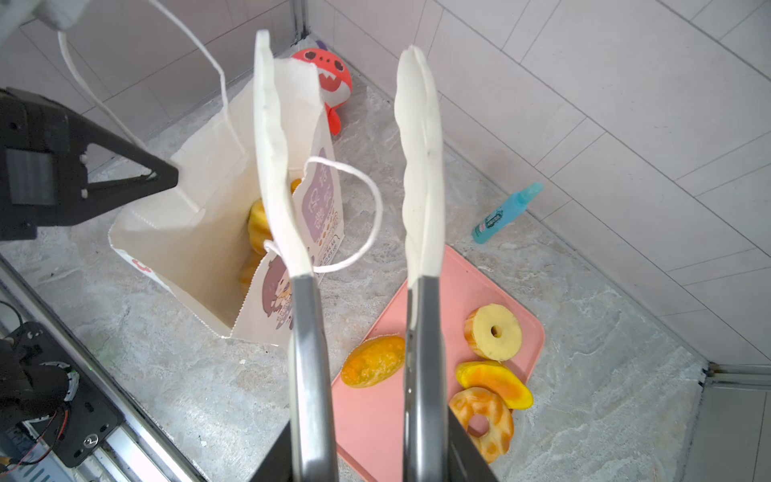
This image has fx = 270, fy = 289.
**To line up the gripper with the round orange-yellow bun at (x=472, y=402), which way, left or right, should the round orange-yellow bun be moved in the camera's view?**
left

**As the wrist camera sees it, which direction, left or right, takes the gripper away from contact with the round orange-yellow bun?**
left

